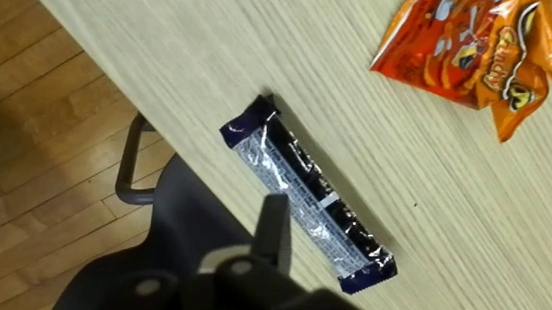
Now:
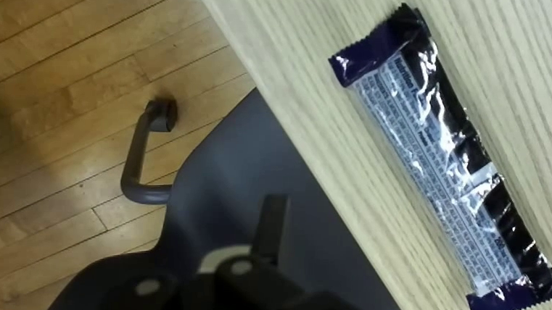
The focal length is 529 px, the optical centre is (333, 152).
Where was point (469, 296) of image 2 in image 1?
[339, 278]
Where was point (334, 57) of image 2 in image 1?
[224, 127]
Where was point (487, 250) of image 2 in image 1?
[340, 248]
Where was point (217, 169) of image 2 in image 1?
[190, 174]
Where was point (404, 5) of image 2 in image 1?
[260, 96]
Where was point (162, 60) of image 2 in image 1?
hidden
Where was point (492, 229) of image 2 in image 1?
[342, 234]
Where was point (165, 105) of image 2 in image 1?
hidden
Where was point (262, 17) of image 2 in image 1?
[170, 107]
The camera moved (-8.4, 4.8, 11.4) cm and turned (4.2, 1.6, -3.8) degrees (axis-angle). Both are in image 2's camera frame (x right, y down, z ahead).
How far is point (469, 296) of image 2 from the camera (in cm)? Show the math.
In image 1: (339, 278)
Lens distortion: small
With the camera's turn undone = (339, 278) rotated by (-4.2, -1.6, 3.8) degrees = (314, 319)
Shift in x = 314 - 469 = -155 px
Pixels from centre = 314 - 333 = -19 px
Depth = (focal length * move right - pixels from centre * move ahead) / shift = (529 * (-8.4) - (-19) * 11.4) / (-155) = (-4443.6 - (-216.6)) / (-155) = -4227 / (-155) = 27.3 cm
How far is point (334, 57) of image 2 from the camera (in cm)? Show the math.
In image 1: (224, 127)
Lens distortion: small
With the camera's turn undone = (224, 127) rotated by (-4.2, -1.6, 3.8) degrees = (209, 158)
Shift in x = 209 - 334 = -125 px
Pixels from centre = 209 - 333 = -124 px
Depth = (focal length * move right - pixels from centre * move ahead) / shift = (529 * (-8.4) - (-124) * 11.4) / (-125) = (-4443.6 - (-1413.6)) / (-125) = -3030 / (-125) = 24.2 cm
